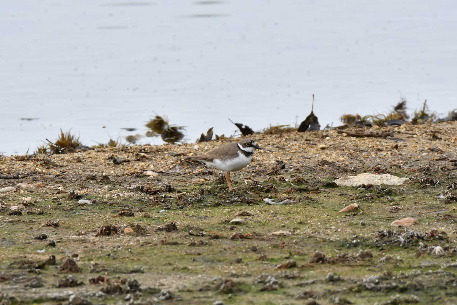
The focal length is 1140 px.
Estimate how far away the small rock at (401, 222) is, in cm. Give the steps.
Endpoints: (390, 224), (415, 220)
Actual size ~ 23.2 cm
Apparent size = sqrt((415 - 390)**2 + (224 - 220)**2) = 25 px
Depth = focal length * actual size / apparent size = 1140 * 23.2 / 25 = 1057.9 cm
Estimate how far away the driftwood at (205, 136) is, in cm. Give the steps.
Endpoints: (196, 142), (213, 130)
Actual size ~ 33.8 cm
Apparent size = sqrt((213 - 196)**2 + (142 - 130)**2) = 21 px
Depth = focal length * actual size / apparent size = 1140 * 33.8 / 21 = 1834.9 cm
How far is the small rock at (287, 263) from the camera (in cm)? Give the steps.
Endpoints: (277, 267), (296, 262)
Actual size ~ 14.6 cm
Apparent size = sqrt((296 - 277)**2 + (267 - 262)**2) = 20 px
Depth = focal length * actual size / apparent size = 1140 * 14.6 / 20 = 832.2 cm
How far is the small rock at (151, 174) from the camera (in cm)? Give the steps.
Endpoints: (143, 172), (158, 175)
Actual size ~ 21.0 cm
Apparent size = sqrt((158 - 143)**2 + (175 - 172)**2) = 15 px
Depth = focal length * actual size / apparent size = 1140 * 21.0 / 15 = 1596.0 cm
